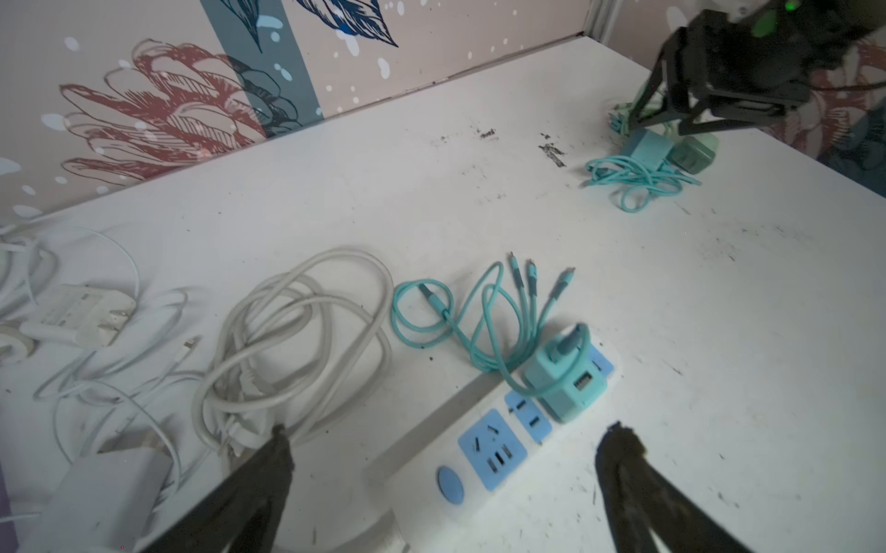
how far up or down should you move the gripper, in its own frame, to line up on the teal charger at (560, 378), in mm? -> 48 down
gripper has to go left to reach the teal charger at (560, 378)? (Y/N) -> N.
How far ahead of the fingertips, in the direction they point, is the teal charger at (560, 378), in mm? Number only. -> 75
